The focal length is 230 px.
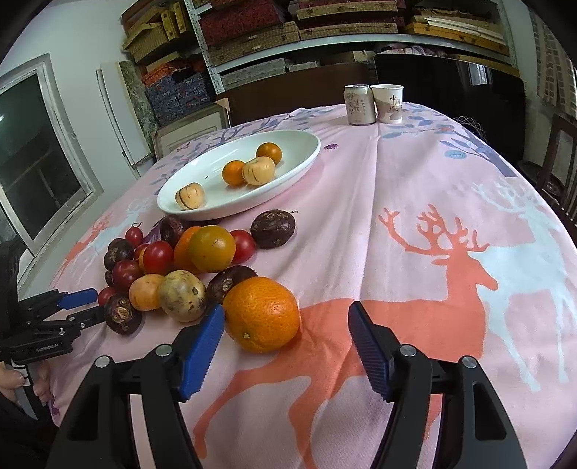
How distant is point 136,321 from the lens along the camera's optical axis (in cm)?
16.4

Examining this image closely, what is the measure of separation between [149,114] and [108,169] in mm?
561

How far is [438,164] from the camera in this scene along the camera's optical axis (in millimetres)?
239

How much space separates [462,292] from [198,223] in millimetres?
276

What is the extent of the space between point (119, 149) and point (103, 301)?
1.508 m

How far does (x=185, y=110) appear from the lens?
52.58 inches

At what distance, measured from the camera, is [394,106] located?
38.5 centimetres

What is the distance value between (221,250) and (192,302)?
45 mm

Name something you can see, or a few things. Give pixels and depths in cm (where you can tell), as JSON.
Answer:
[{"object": "round dimpled orange", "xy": [261, 313], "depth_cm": 11.6}, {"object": "white oval plate", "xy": [297, 165]}, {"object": "pink deer-print tablecloth", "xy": [415, 202], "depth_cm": 20.1}]

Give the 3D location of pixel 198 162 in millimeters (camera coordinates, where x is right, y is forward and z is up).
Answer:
(-171, 397, 140)

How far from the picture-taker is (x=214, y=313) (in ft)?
0.342

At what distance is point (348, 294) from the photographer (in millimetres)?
148

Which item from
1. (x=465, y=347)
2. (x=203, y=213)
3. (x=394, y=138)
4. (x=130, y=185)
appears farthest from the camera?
(x=130, y=185)

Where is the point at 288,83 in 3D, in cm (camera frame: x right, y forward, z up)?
(0.2, 106.5, 84.3)

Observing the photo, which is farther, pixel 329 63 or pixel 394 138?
pixel 329 63

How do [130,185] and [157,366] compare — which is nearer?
[157,366]

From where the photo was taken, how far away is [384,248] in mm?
171

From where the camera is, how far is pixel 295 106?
1140mm
